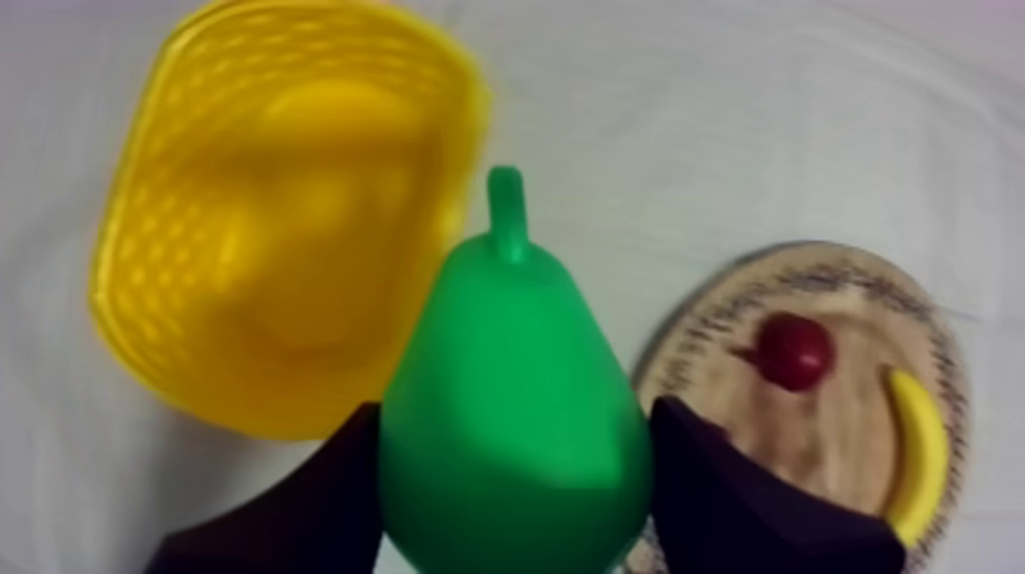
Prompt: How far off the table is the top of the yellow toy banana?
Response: roughly 4.1 cm

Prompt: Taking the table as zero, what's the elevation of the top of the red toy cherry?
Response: roughly 5.0 cm

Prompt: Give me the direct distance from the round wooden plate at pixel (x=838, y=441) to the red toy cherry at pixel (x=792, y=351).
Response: roughly 11.0 cm

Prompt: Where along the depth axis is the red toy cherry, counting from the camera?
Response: roughly 35.1 cm

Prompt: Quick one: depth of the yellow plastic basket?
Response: roughly 37.6 cm

